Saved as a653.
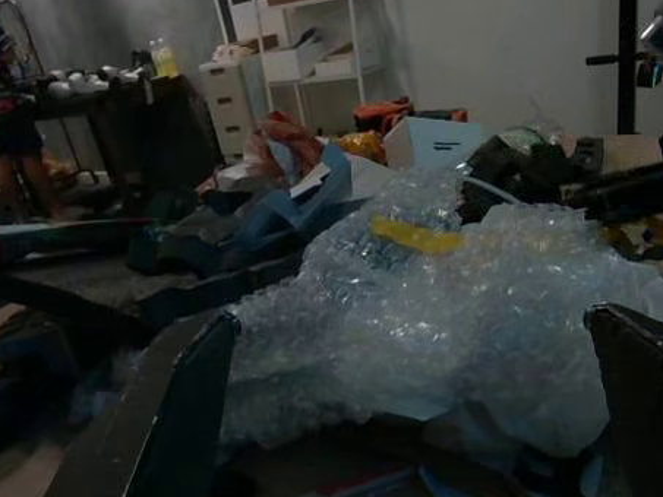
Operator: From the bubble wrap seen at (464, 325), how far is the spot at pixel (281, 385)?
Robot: 9.2 centimeters
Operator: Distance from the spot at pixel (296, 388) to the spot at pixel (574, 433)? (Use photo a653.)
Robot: 12.8 centimeters
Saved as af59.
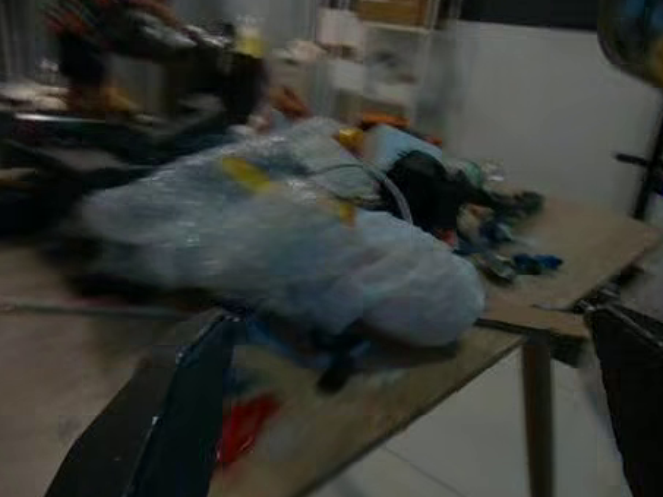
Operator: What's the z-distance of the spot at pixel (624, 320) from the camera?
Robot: 9.6 centimeters
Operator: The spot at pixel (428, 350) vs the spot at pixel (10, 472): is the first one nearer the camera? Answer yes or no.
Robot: no
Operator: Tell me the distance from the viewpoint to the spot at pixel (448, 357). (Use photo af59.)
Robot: 45.2 centimeters
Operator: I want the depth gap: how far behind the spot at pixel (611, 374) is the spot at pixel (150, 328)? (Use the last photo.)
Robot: 36.3 centimeters
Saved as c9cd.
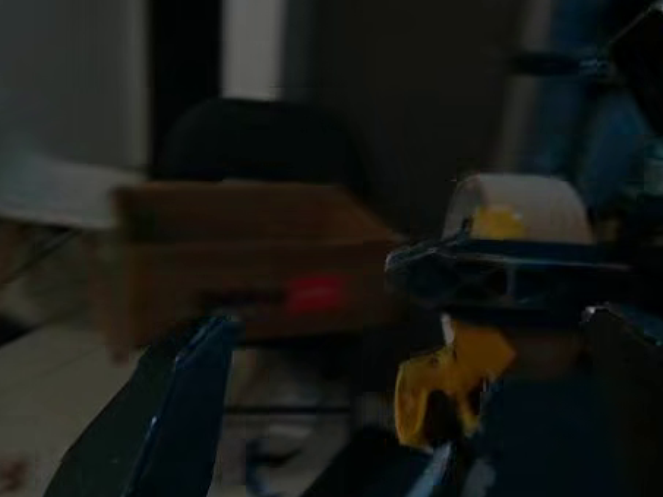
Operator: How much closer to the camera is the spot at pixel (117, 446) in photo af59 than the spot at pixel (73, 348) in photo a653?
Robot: 37.9 centimeters
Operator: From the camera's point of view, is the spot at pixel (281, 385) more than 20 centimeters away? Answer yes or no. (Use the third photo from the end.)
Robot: yes
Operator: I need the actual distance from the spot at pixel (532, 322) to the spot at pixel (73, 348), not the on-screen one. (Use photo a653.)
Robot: 34.2 centimeters
